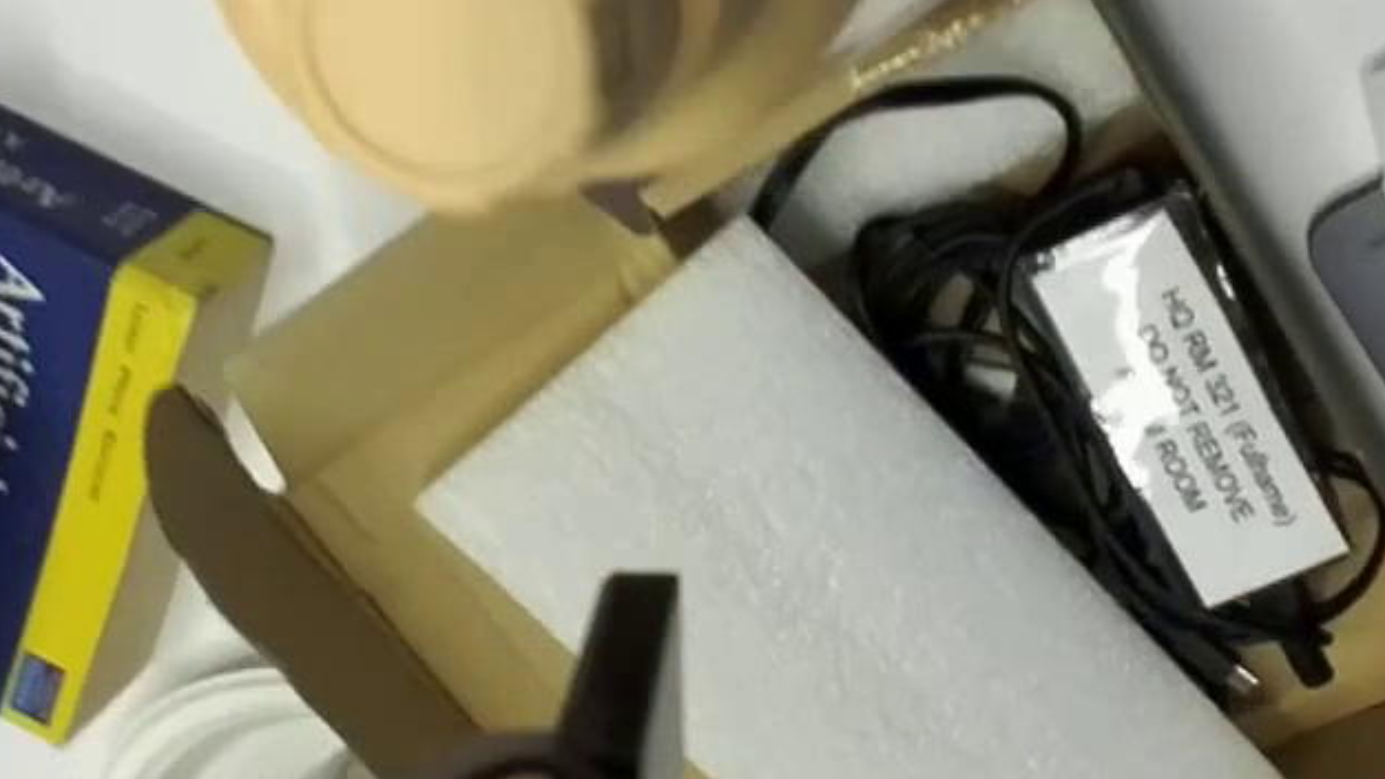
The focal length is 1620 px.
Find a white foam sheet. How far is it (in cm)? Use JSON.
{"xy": [848, 622], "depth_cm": 43.9}
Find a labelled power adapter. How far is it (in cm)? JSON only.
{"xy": [1198, 408], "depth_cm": 40.2}
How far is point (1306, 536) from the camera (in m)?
0.414
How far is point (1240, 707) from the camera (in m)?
0.499
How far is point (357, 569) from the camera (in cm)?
43.5
